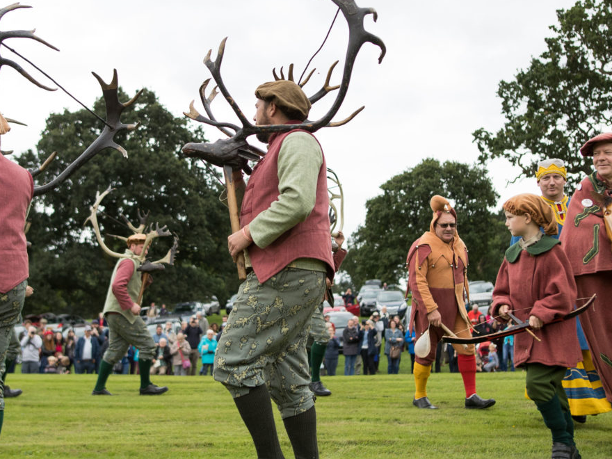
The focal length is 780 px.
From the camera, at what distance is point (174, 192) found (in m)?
43.7

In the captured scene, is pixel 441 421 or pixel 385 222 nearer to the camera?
pixel 441 421

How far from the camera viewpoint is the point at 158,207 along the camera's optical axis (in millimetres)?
43173

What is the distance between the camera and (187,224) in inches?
1719

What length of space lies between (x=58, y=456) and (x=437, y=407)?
404 centimetres

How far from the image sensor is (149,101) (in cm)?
4561

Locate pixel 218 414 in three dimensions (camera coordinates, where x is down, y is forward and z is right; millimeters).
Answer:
(1916, 8110, -915)

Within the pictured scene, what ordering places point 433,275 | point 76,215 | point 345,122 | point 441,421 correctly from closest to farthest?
point 345,122 → point 441,421 → point 433,275 → point 76,215

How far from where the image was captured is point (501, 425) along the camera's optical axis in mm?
6571

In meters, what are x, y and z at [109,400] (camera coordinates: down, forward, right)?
(2.24, 10.15, -2.58)

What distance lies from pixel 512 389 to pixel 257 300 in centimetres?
626

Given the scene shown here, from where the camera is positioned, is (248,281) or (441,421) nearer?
(248,281)

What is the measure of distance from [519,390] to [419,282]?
7.13ft

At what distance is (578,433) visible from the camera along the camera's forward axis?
20.6ft

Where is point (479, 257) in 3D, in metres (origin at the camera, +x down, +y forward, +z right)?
(1.99, 56.54, 12.25)

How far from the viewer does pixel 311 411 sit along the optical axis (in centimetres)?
428

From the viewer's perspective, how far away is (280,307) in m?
4.00

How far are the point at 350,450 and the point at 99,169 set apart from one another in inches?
1493

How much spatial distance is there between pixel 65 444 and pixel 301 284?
10.5 ft

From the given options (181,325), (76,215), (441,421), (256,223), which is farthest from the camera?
(76,215)

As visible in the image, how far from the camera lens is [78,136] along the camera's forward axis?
1656 inches

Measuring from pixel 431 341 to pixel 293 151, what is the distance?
4.76 metres

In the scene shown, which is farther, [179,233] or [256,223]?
[179,233]
